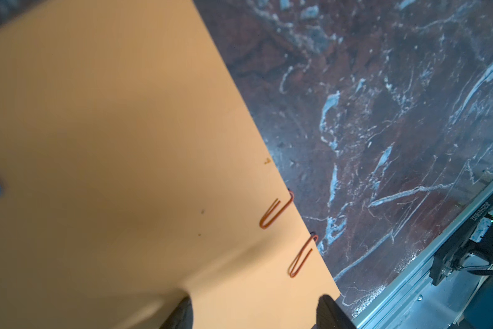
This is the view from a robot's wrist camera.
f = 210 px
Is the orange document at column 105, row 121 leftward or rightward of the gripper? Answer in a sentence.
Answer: The side of the gripper that the orange document at column 105, row 121 is on is the left.
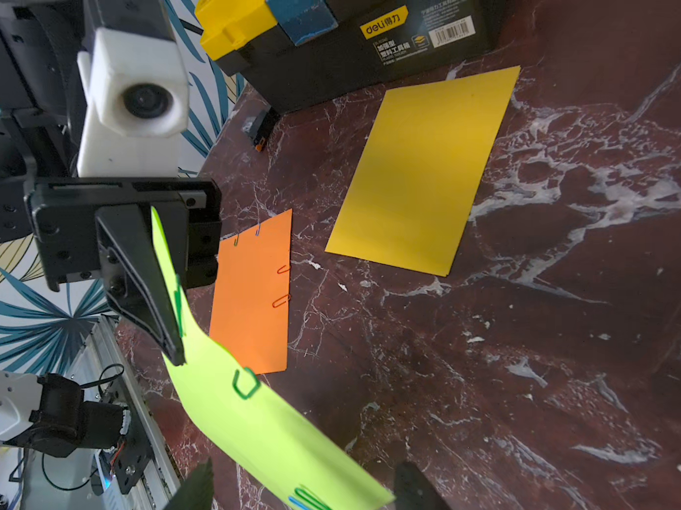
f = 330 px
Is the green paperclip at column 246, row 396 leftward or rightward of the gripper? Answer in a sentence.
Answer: The side of the gripper that the green paperclip at column 246, row 396 is on is the left.
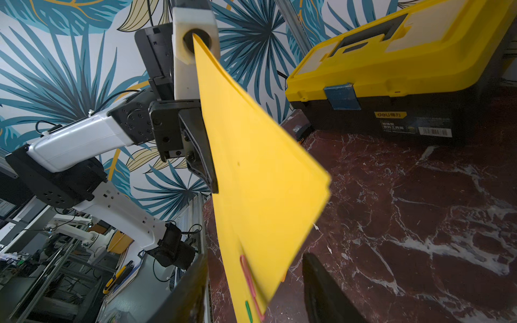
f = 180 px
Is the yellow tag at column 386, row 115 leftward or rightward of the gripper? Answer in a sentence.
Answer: The side of the gripper that the yellow tag at column 386, row 115 is on is the right.
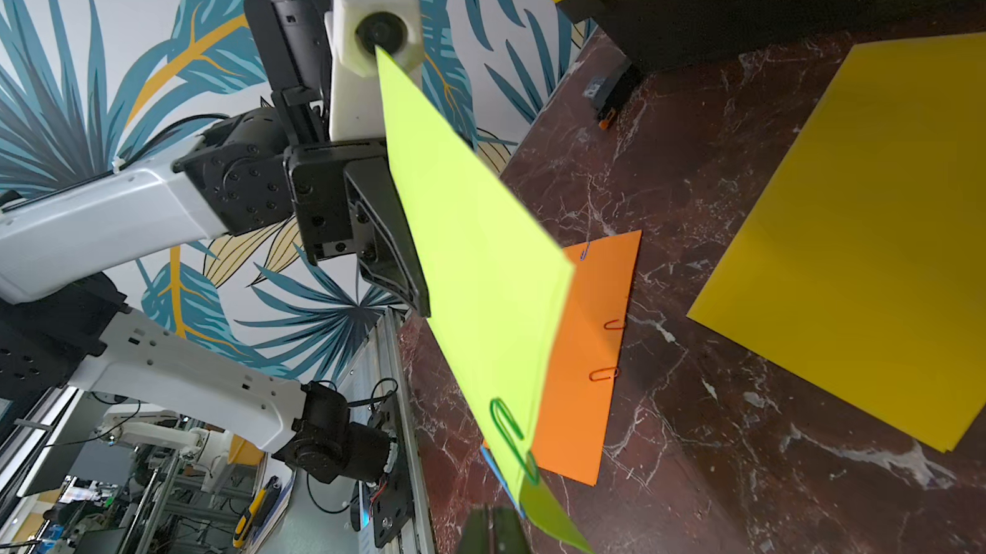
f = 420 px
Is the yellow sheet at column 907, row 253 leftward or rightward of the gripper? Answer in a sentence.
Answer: The side of the gripper that the yellow sheet at column 907, row 253 is on is the right.
